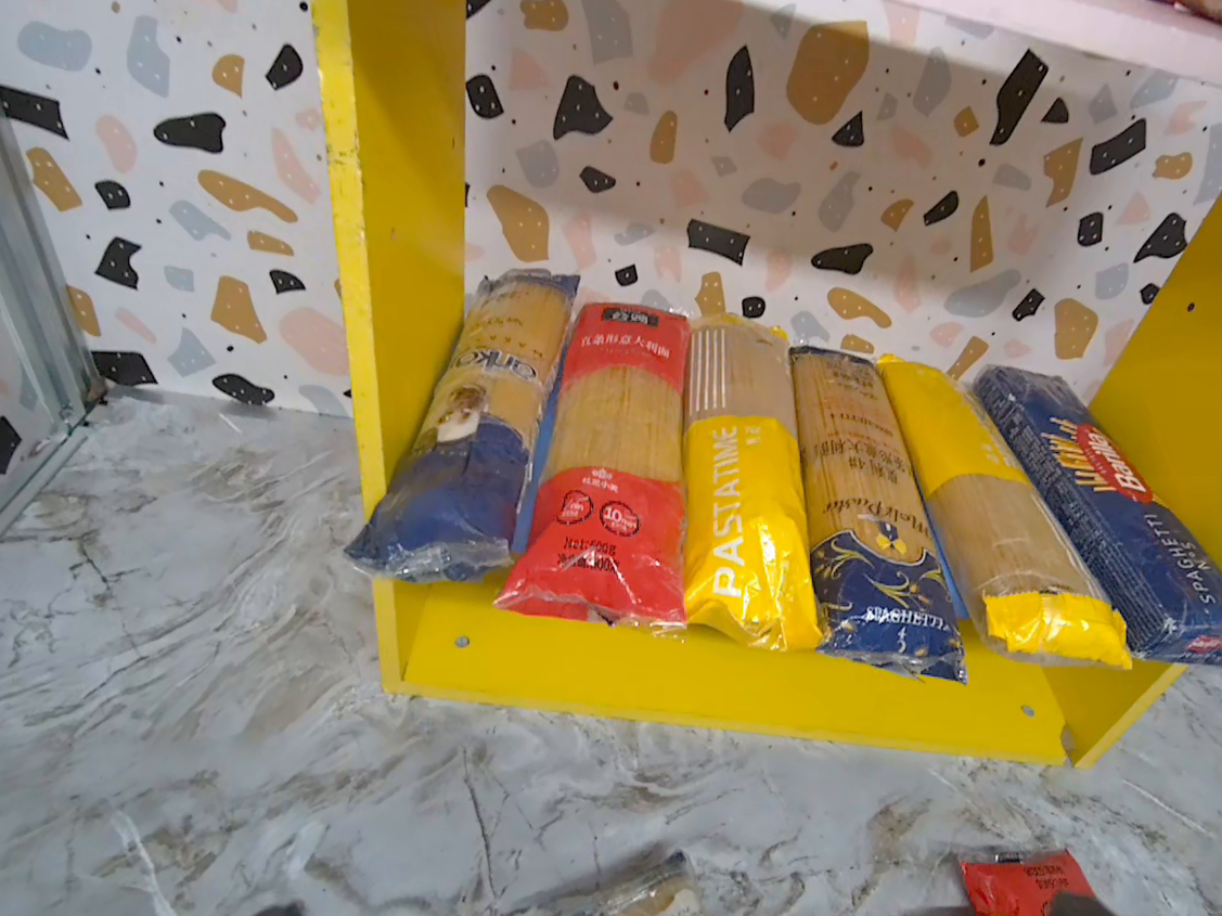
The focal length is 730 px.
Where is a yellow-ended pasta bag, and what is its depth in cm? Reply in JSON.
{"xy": [745, 504], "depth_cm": 38.2}
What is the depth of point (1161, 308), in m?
0.519
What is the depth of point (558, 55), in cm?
51.4
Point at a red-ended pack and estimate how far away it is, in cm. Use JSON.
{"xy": [1013, 892], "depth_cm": 43.4}
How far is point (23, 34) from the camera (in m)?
0.480
